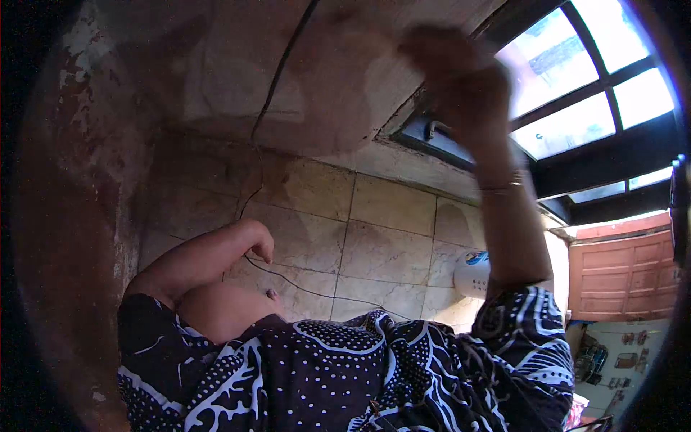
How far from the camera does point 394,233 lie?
2.157 ft

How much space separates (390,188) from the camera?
67.6 centimetres

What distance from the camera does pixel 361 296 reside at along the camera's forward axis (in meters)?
0.591

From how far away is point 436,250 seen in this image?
69.6 centimetres

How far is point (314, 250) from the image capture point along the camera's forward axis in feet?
1.905

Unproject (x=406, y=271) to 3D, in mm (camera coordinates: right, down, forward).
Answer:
(175, 182, 649)

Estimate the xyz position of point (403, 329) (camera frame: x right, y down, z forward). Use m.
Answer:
(0.071, 0.155, 0.258)

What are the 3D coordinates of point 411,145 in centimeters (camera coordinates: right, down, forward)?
(14.0, -15.2, 47.5)

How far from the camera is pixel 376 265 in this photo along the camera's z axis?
24.41 inches

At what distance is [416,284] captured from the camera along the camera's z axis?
651 millimetres

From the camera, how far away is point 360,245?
2.028 ft

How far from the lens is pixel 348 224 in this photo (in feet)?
2.027
